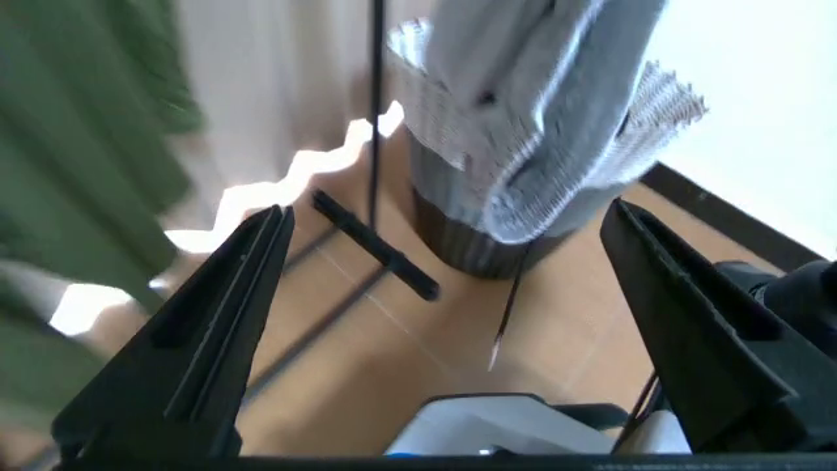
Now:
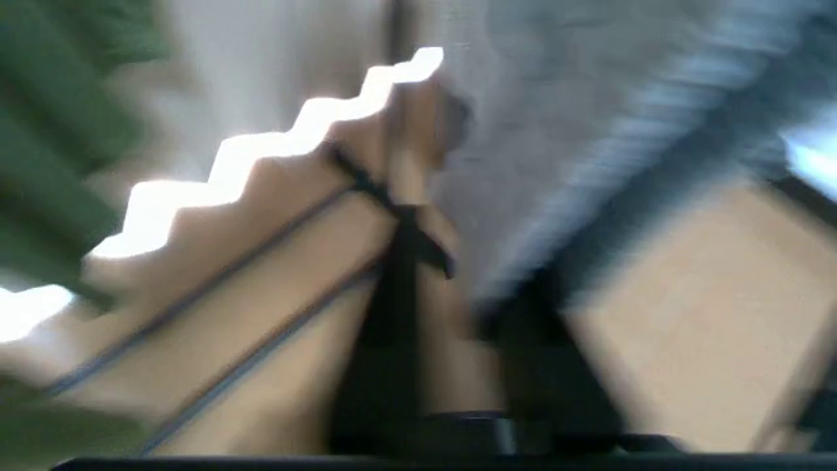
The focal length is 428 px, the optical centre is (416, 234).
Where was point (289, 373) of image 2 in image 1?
[292, 390]
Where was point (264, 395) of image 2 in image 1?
[271, 411]
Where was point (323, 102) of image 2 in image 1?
[308, 154]
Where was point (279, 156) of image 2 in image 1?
[271, 201]
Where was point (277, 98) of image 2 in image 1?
[271, 151]
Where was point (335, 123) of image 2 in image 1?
[315, 175]
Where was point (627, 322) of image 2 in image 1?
[579, 328]
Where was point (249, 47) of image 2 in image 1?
[250, 112]
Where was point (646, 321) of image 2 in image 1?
[596, 326]
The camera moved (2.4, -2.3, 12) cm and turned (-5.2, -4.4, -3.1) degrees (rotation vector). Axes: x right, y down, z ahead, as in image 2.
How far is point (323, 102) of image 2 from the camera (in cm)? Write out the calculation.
Same point in image 1: (308, 154)
Lens distortion: small
With the camera's turn undone = (308, 154) rotated by (5.2, 4.4, 3.1) degrees = (346, 110)
Parallax in x = 346 - 323 = 23 px
Pixels from centre = 346 - 416 = -70 px
Depth = (focal length * move right - pixels from centre * move ahead) / parallax = (428 * 2.4 - (-70) * 12) / 23 = (1027.2 - (-840)) / 23 = 1867.2 / 23 = 81.2 cm
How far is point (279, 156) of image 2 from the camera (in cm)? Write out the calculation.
Same point in image 1: (271, 201)
Lens distortion: small
With the camera's turn undone = (271, 201) rotated by (5.2, 4.4, 3.1) degrees = (308, 156)
Parallax in x = 308 - 279 = 29 px
Pixels from centre = 308 - 416 = -108 px
Depth = (focal length * move right - pixels from centre * move ahead) / parallax = (428 * 2.4 - (-108) * 12) / 29 = (1027.2 - (-1296)) / 29 = 2323.2 / 29 = 80.1 cm
